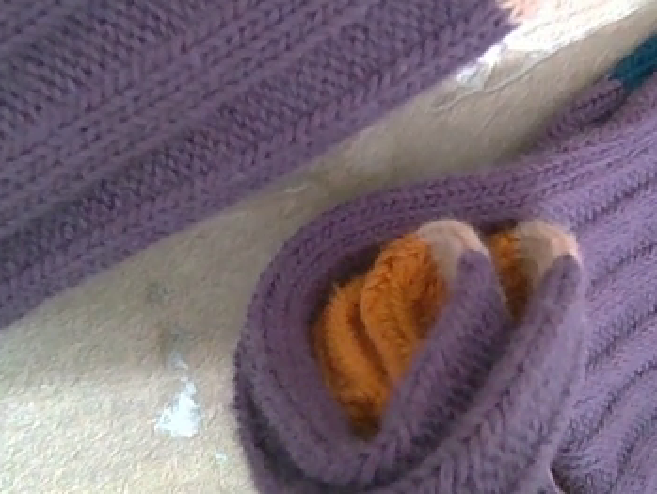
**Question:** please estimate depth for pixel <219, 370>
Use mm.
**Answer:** 100mm, roughly.

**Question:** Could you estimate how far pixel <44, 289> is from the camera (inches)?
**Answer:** The depth is 3.0in.

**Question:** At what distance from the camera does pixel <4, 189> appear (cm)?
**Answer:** 6.7cm, roughly.

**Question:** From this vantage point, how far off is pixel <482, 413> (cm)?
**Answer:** It's 6.9cm away.

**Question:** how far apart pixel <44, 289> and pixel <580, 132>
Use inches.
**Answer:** I get 2.5in.

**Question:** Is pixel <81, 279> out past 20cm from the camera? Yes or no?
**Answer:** No.

